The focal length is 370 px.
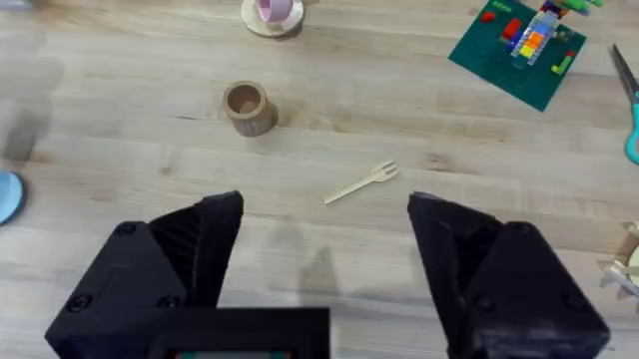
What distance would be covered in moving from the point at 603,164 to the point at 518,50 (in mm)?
201

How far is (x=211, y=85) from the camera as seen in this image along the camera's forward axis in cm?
55.1

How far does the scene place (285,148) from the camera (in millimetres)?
518

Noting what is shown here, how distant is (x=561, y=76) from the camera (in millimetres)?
552

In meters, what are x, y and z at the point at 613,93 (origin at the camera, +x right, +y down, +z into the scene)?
(0.433, -0.122, 0.545)

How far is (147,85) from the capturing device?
552mm

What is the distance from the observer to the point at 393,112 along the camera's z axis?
1.757 feet

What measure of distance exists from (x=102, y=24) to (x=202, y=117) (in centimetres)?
24.5

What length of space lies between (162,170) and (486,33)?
53.3cm

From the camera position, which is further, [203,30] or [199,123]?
[203,30]

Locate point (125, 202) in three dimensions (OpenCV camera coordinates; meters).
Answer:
(-0.269, 0.039, 0.495)

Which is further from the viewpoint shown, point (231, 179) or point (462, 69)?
point (462, 69)

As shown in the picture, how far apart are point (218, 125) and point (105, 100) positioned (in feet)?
0.583

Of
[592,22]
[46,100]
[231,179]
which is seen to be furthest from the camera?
[592,22]

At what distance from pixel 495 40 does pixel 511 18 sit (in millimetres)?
51

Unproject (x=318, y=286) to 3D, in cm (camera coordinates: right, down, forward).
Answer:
(-0.7, 14.1, 45.9)

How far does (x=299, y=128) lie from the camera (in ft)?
1.734

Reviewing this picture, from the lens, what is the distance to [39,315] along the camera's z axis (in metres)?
0.451

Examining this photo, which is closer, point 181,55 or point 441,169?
point 441,169

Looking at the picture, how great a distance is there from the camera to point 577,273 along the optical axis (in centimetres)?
46.2

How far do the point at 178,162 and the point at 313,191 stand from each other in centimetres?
19.5

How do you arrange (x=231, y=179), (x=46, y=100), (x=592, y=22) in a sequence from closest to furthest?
(x=231, y=179)
(x=46, y=100)
(x=592, y=22)

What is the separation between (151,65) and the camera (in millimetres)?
563
